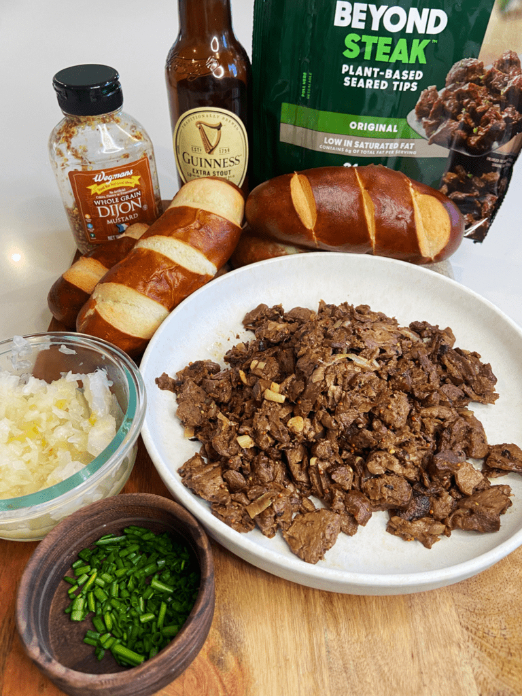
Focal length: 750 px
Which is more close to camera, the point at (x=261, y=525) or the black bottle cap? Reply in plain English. Going with the point at (x=261, y=525).
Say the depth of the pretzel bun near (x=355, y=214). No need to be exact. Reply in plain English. I'd say 19 in.
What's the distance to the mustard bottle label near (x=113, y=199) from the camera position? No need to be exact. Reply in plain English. 20 in, roughly.
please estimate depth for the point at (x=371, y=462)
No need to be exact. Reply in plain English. The depth is 16 in.
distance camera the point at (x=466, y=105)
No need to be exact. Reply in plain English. Maybe 20 in.
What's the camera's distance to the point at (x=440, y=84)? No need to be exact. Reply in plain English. Somewhere near 20 in.
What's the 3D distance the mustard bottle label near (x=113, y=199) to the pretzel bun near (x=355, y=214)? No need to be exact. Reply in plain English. Around 6 in.
